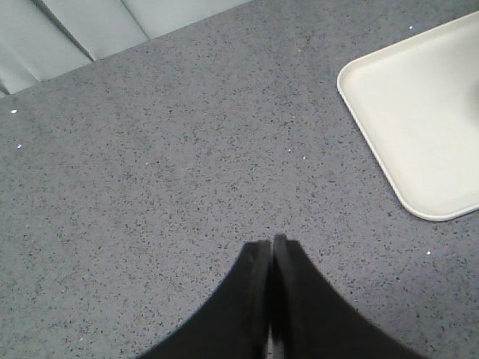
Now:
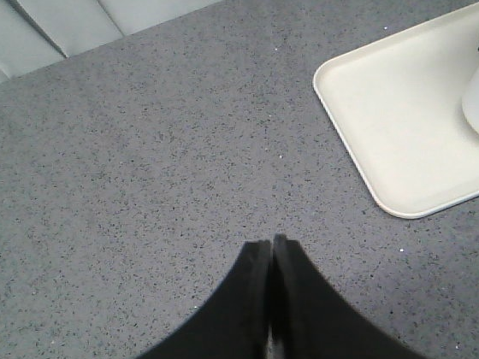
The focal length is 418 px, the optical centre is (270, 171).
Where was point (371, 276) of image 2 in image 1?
[397, 279]
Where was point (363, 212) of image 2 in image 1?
[389, 214]
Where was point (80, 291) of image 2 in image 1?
[108, 290]
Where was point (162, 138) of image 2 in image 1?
[187, 140]
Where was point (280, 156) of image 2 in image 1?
[303, 157]
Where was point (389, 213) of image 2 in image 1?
[415, 215]
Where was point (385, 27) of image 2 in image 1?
[410, 27]
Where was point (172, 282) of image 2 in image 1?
[197, 282]
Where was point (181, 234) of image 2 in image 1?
[206, 234]
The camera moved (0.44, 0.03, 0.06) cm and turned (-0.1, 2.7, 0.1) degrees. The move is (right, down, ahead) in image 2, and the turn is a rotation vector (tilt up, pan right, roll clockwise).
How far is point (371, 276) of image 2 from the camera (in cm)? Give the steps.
Match in image 1: (397, 279)
Lens distortion: small
Without the rotation = (397, 279) rotated by (0.1, -2.7, -0.1) degrees = (376, 277)
Parallax in x = 376 - 371 = 5 px, too small to triangulate
Estimated depth ≈ 36.5 cm
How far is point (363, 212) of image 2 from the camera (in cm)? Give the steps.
Match in image 1: (389, 214)
Lens distortion: small
Without the rotation = (389, 214) rotated by (0.1, -2.7, -0.1) degrees = (368, 213)
Parallax in x = 368 - 363 = 5 px, too small to triangulate
Estimated depth ≈ 39.6 cm
